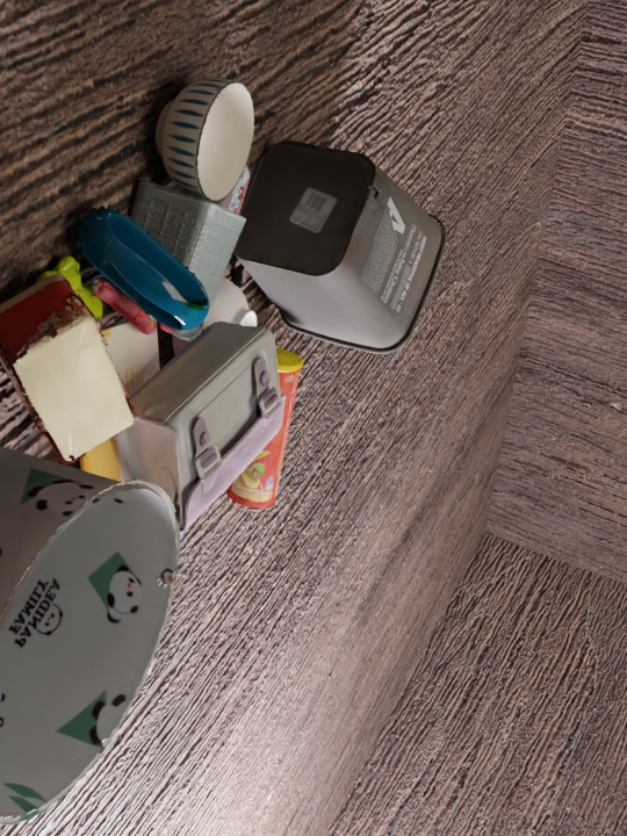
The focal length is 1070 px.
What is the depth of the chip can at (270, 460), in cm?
143.1
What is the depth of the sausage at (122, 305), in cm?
103.0
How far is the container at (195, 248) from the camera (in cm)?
105.3
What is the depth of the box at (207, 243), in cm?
113.3
